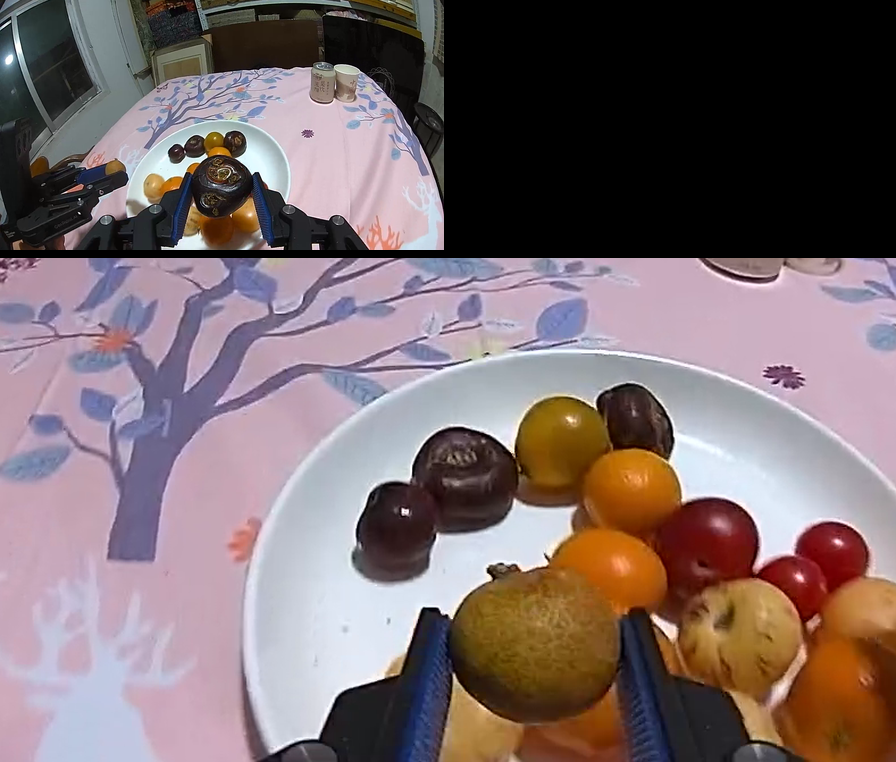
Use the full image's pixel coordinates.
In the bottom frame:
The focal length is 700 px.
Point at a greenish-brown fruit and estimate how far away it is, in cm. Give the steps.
Position in the image: (535, 641)
Opposite edges: (450, 644), (619, 644)
Size in pixels = 619 − 450 = 169 px
Physical size ≈ 2.8 cm
Distance = focal length × physical size / size in pixels = 700 × 2.8 / 169 = 11.6 cm
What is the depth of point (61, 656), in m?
0.208
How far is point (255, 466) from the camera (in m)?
0.297
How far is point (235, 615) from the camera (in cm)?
23.8
